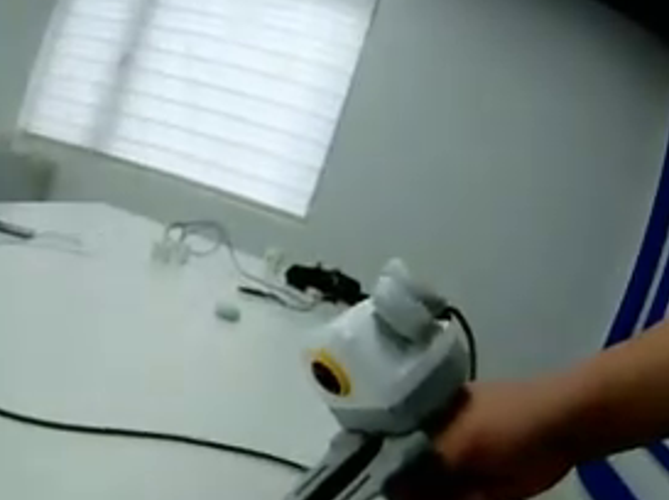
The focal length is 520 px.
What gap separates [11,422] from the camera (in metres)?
0.423

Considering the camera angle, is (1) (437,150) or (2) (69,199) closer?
(1) (437,150)

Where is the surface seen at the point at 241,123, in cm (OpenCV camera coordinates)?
(-42.9, -61.3, 242.5)

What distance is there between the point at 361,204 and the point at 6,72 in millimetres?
2245

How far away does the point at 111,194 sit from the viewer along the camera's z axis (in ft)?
8.158

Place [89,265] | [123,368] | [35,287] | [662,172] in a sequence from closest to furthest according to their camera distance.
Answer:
1. [123,368]
2. [35,287]
3. [89,265]
4. [662,172]

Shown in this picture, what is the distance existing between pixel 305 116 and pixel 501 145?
0.909 m

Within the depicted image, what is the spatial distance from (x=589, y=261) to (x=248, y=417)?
6.636 feet

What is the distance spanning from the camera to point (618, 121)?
2165 millimetres

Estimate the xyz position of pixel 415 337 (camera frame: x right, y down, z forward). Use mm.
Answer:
(41, 43, 257)

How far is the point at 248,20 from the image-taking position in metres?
2.395

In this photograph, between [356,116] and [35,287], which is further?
[356,116]

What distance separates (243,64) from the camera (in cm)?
240.9

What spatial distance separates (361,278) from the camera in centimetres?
235.4

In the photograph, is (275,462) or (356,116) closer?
(275,462)

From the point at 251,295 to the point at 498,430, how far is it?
3.818 feet

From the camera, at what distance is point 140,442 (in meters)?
0.500

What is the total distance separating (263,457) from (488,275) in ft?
6.154

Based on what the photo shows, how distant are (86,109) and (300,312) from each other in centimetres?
190.7

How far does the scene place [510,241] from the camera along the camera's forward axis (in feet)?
7.386

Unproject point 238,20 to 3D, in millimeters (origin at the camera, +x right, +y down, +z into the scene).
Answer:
(-428, -1159, 2400)

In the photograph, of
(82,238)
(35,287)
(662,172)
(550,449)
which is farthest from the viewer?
(662,172)

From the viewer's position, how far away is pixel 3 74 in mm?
2557
